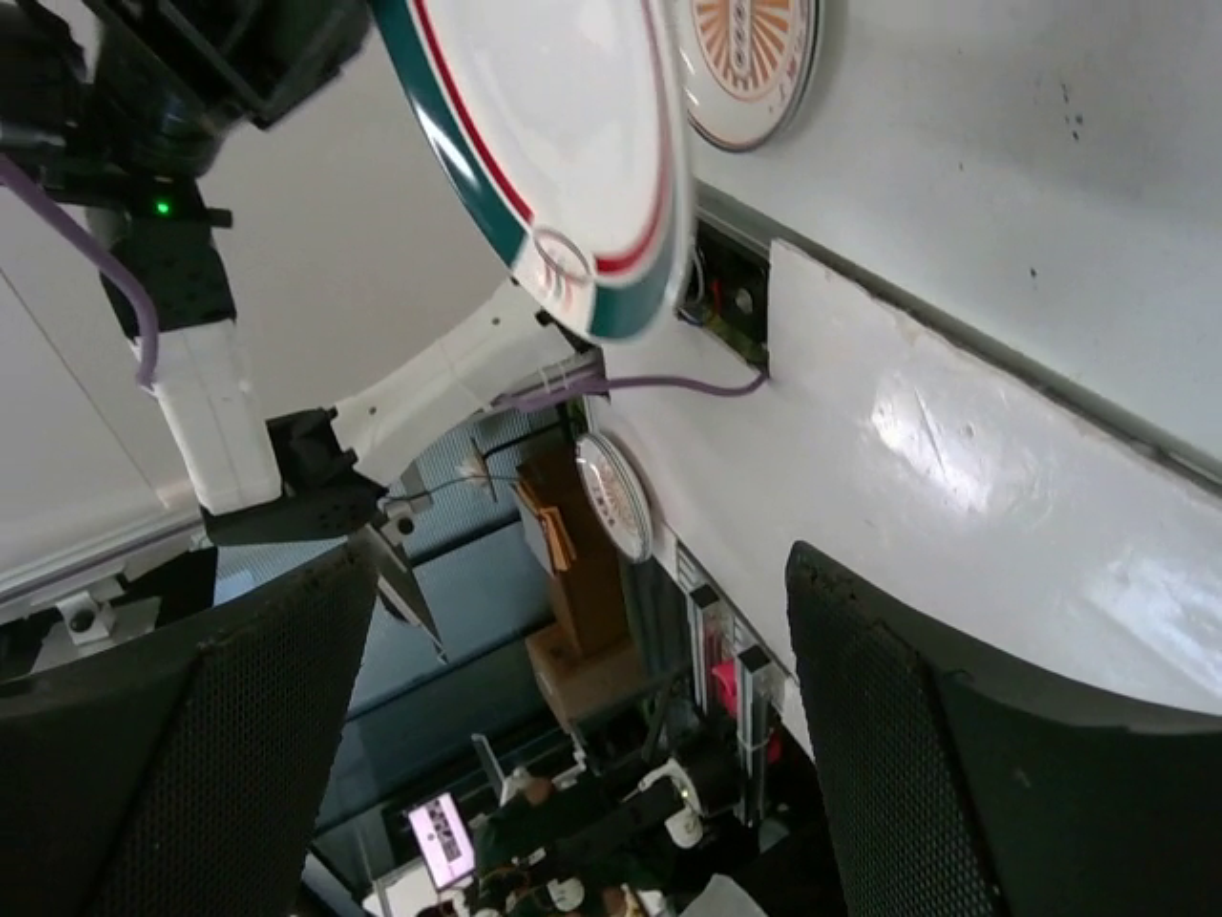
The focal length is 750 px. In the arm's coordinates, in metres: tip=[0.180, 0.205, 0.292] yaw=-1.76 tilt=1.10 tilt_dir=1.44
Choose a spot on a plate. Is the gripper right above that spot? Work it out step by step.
Plate: at (548, 104)
Where the gripper would land: right of the picture
Error right in the picture ~ -0.120 m
Error up in the picture ~ 0.023 m
Picture right, in the arm's axes = (cos(yaw), sin(yaw)) = (cos(-1.76), sin(-1.76)) = (-0.188, -0.982)
Picture up, in the arm's axes = (-sin(yaw), cos(yaw)) = (0.982, -0.188)
Move = error right * picture right + error up * picture up = -0.120 * (-0.188, -0.982) + 0.023 * (0.982, -0.188) = (0.045, 0.114) m
Goal = tip + move = (0.180, 0.205) + (0.045, 0.114) = (0.225, 0.319) m
Length of the move = sqrt(0.045**2 + 0.114**2) = 0.123 m
Lined up (within 0.02 m)? 0.123 >= 0.02, so no
